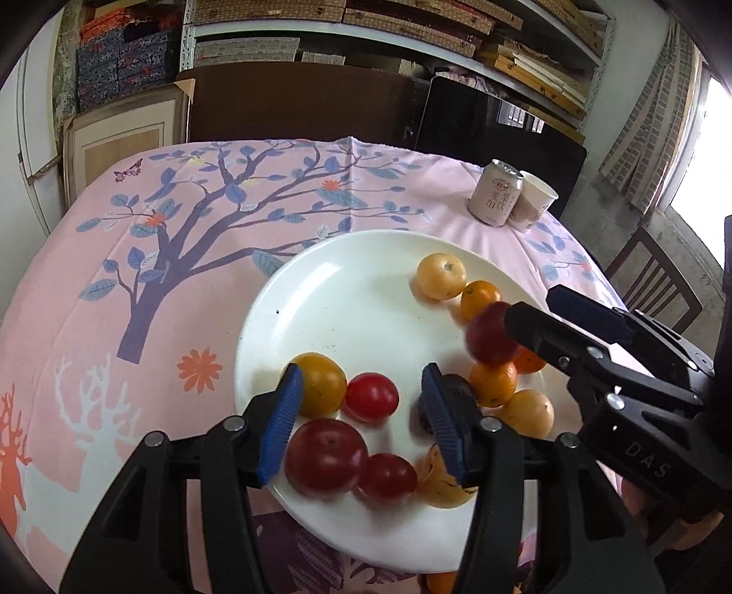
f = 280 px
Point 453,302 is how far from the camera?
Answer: Estimated at 0.244 m.
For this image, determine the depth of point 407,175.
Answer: Approximately 0.426 m.
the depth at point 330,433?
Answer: Roughly 0.117 m.
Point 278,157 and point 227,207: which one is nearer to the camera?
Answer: Point 227,207, by the look of it.
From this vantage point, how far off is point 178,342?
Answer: 0.171 m from the camera.
